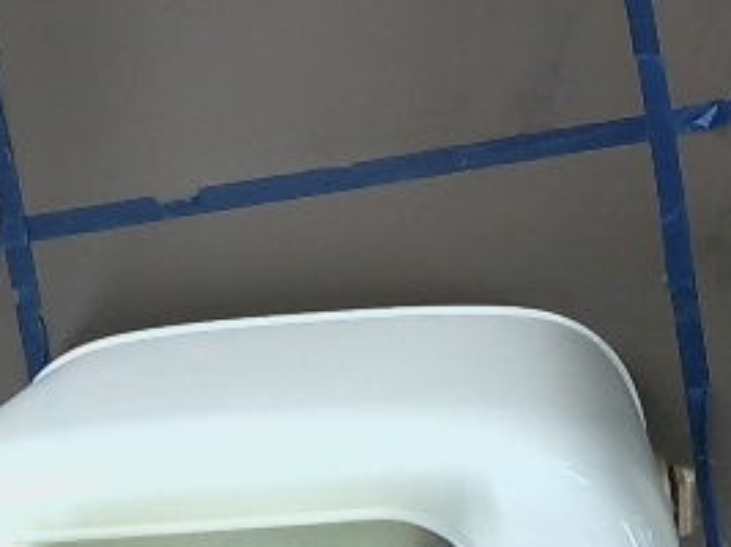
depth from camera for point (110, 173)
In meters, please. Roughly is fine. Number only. 0.49
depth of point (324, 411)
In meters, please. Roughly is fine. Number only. 0.36
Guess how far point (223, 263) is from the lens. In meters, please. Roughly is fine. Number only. 0.49
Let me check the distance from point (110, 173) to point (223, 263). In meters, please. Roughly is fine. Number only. 0.05
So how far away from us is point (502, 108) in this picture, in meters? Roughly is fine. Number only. 0.47
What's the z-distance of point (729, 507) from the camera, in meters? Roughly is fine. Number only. 0.49
